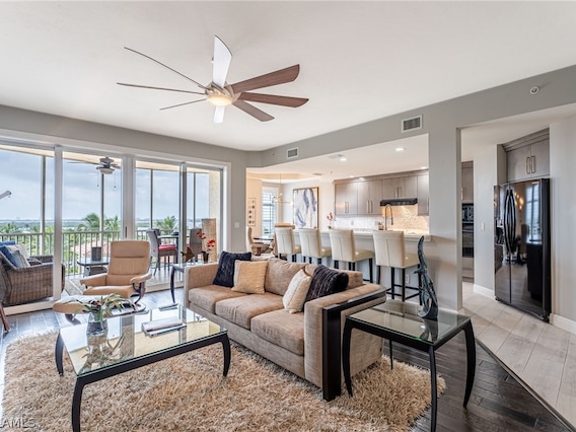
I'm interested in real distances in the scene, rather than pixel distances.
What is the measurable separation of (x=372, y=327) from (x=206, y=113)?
3529 mm

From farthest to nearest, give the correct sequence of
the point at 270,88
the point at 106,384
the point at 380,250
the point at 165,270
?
the point at 165,270
the point at 380,250
the point at 270,88
the point at 106,384

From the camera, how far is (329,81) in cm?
319

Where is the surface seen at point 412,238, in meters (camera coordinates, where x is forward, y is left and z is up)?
(4.17, -1.77, -0.32)

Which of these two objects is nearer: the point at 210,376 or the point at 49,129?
the point at 210,376

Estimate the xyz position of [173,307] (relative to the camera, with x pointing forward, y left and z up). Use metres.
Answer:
(2.97, 1.15, -0.93)

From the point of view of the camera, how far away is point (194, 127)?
189 inches

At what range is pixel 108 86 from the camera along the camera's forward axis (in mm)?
3309

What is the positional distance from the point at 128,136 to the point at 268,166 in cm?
275

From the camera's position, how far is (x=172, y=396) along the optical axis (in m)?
2.13

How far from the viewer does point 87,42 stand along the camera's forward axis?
247 cm

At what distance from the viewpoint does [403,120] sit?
4182mm

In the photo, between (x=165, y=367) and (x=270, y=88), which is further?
(x=270, y=88)

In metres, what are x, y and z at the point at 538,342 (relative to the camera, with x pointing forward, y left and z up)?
(3.06, -2.62, -1.31)

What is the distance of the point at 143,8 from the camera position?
207 cm

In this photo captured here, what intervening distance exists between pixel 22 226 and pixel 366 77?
540cm

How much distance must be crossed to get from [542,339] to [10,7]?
5.54m

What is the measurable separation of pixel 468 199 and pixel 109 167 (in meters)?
6.86

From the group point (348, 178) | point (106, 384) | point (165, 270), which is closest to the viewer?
point (106, 384)

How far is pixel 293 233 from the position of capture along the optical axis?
5.31m

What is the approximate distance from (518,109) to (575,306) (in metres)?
2.29

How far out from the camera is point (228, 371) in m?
2.44
